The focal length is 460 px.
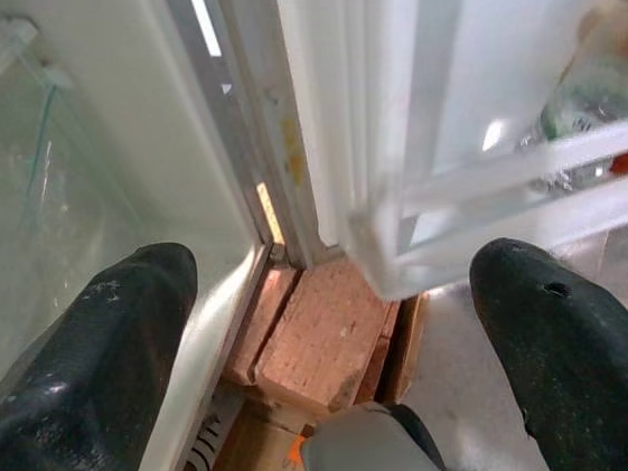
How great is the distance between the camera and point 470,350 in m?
0.603

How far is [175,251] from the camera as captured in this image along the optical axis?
0.095m

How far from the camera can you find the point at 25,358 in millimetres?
60

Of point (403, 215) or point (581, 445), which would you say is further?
point (403, 215)

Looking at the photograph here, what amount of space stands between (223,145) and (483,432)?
471mm

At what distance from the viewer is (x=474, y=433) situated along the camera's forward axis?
1.813ft

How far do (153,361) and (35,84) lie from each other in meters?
0.261

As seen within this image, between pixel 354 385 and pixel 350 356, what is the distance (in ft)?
0.088

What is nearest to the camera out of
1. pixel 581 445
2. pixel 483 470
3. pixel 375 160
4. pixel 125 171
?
pixel 581 445

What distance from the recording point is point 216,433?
1.805ft

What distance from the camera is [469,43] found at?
0.273 meters

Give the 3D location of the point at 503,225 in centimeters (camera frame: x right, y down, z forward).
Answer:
(11.3, -0.6, 27.5)

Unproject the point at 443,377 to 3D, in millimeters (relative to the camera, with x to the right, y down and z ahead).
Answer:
(167, 183, 588)

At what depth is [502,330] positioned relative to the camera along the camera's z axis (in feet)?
0.293

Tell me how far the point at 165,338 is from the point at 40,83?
259mm

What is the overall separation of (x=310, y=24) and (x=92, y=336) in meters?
0.178

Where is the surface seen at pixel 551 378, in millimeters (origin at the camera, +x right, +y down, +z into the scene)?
(38, 23, 74)

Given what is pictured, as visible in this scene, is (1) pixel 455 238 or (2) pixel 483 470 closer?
(1) pixel 455 238

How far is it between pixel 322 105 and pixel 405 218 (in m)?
0.075

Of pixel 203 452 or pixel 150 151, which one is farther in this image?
pixel 203 452

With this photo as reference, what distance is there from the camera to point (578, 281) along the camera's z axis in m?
0.074

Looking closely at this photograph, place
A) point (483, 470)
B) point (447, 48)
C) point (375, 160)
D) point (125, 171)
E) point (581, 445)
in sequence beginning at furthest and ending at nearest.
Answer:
point (483, 470)
point (125, 171)
point (447, 48)
point (375, 160)
point (581, 445)

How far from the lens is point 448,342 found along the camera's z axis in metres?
0.610
